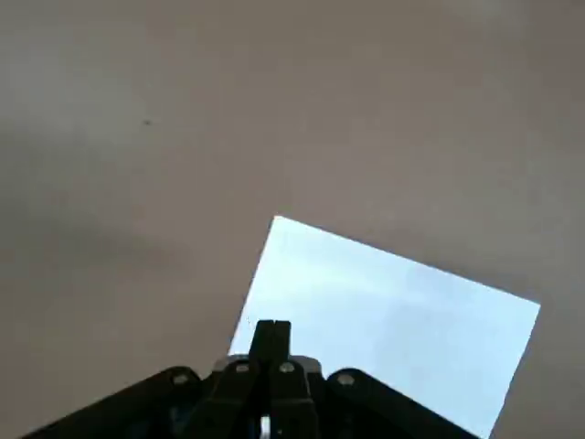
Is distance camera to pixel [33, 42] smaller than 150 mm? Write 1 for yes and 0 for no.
0
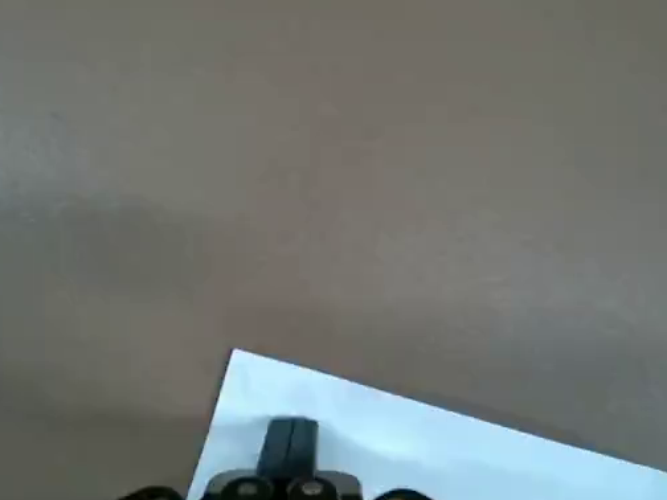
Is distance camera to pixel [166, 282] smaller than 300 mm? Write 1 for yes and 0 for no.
1
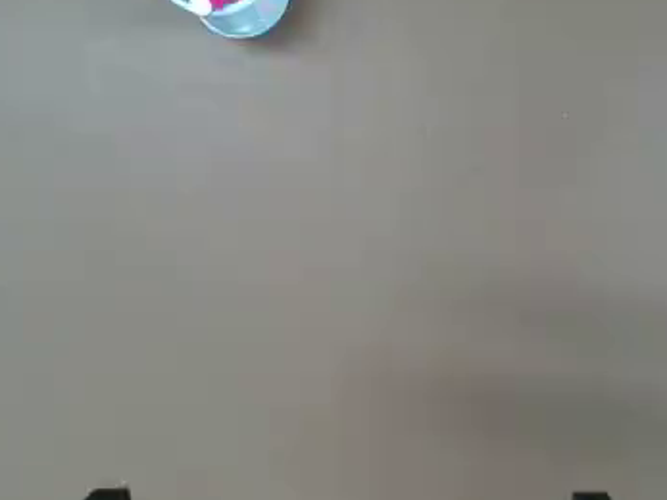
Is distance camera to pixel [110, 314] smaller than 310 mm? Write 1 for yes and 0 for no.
0
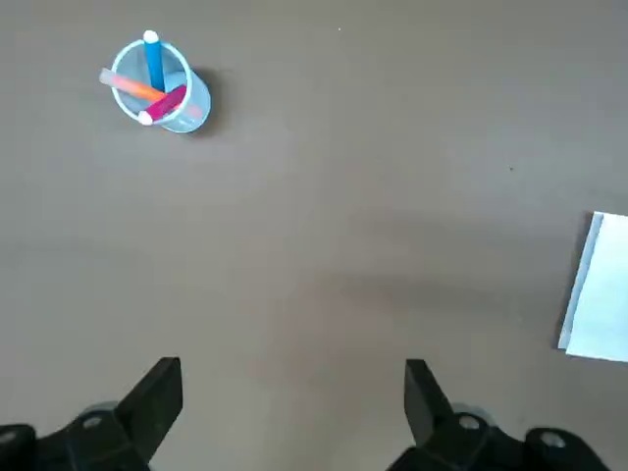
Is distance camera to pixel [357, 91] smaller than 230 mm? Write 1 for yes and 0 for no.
0
